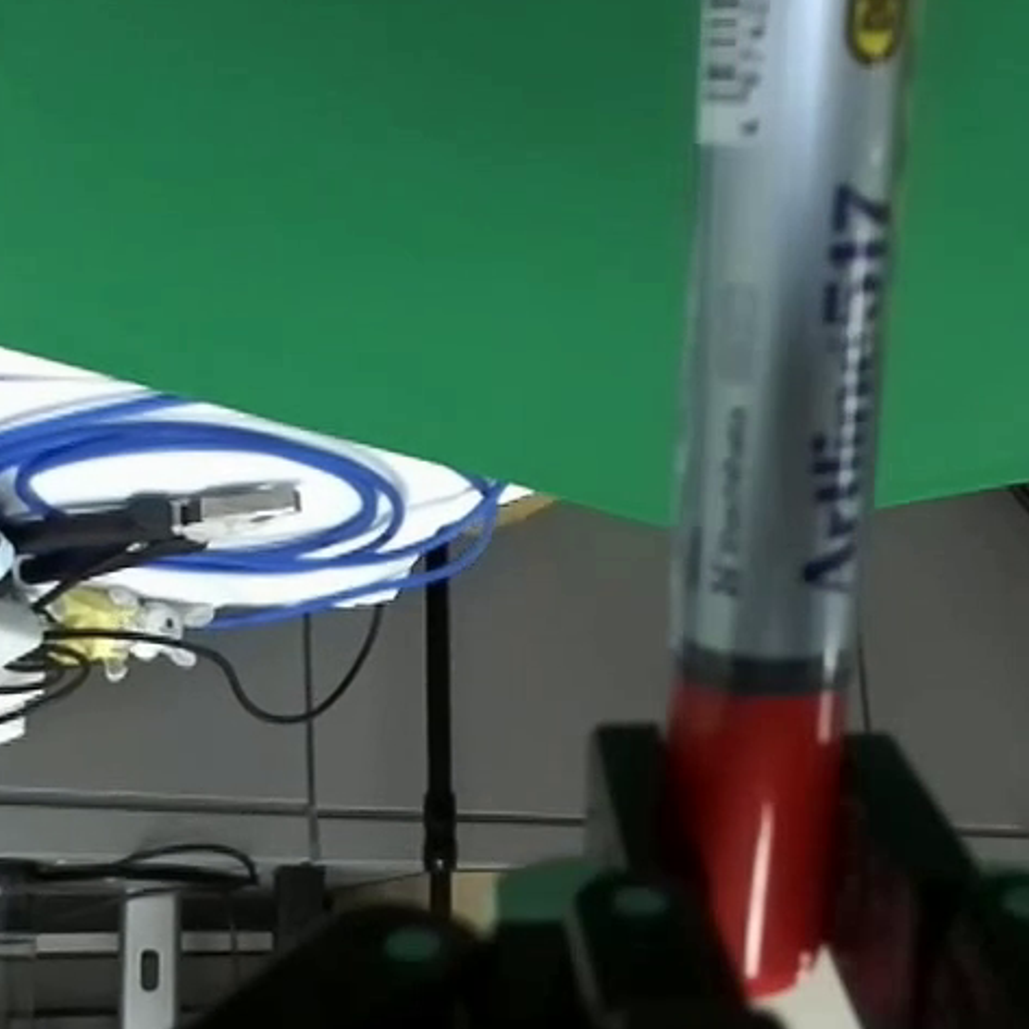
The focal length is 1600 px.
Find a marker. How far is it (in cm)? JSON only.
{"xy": [786, 346], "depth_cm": 13.5}
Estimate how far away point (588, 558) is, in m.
2.054
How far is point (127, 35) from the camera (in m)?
0.342
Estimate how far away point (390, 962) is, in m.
0.117
